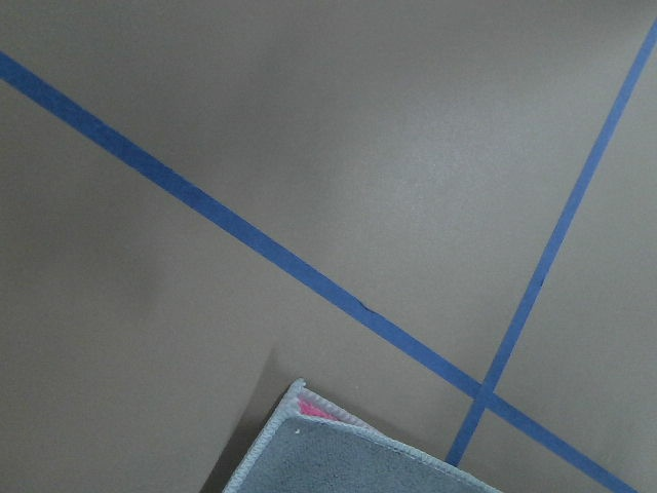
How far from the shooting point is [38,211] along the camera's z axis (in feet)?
0.692

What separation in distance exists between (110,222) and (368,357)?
0.150m

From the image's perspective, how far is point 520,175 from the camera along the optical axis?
307 millimetres

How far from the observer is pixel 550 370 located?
0.311 meters

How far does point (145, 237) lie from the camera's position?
0.743ft

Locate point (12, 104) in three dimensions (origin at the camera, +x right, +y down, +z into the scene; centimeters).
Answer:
(-13.9, -6.3, 20.9)

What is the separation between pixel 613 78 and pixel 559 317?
176 millimetres

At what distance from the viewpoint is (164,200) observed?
0.754 ft

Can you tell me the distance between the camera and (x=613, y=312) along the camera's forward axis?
33.2 cm

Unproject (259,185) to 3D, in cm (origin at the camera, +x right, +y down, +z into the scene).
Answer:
(-3.6, -3.3, 24.6)

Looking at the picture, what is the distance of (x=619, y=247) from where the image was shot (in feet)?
1.102

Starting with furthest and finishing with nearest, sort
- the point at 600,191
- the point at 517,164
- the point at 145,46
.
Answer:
the point at 600,191
the point at 517,164
the point at 145,46

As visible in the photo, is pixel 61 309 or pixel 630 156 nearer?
pixel 61 309

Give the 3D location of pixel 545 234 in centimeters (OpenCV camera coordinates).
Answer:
(14.2, -0.9, 31.3)

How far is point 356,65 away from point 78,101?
0.144 m

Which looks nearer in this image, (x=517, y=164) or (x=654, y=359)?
(x=517, y=164)

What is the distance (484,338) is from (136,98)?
236 mm

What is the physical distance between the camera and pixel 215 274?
9.34 inches

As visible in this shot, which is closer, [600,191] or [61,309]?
[61,309]

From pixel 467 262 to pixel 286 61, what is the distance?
156 mm

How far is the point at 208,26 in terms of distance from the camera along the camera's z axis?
239 millimetres

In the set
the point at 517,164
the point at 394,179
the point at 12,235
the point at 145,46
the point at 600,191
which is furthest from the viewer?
the point at 600,191

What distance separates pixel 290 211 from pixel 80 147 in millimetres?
103
